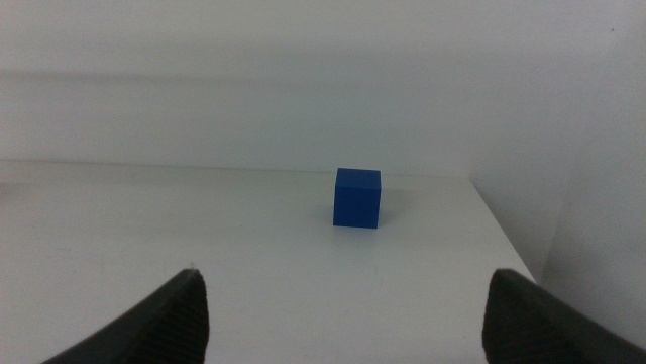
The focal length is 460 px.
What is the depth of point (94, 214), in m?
0.527
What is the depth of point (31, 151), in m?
0.651
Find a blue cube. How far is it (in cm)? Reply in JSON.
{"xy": [357, 197], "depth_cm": 49.8}
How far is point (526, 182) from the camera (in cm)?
65.9
